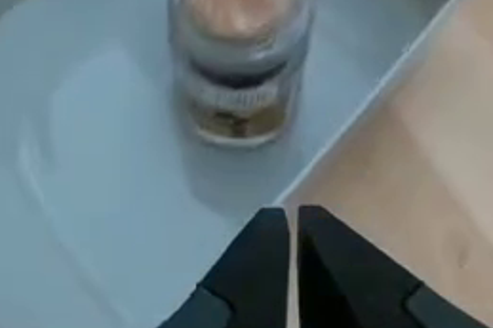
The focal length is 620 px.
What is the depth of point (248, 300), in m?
0.070
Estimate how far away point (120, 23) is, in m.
0.223
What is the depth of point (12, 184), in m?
0.196
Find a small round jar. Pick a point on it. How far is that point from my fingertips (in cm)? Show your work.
Where the fingertips would meet: pixel (291, 228), depth ≈ 10.9 cm
Small round jar: pixel (240, 18), depth ≈ 15.2 cm
Forward = object depth − fingertip depth = 15.2 − 10.9 = 4.3 cm
Right of the fingertips ≈ -0.8 cm
Down from the fingertips ≈ -4.4 cm
Distance = √(forward² + right² + down²) = √(4.3² + (-0.8)² + (-4.4)²) = 6.2 cm
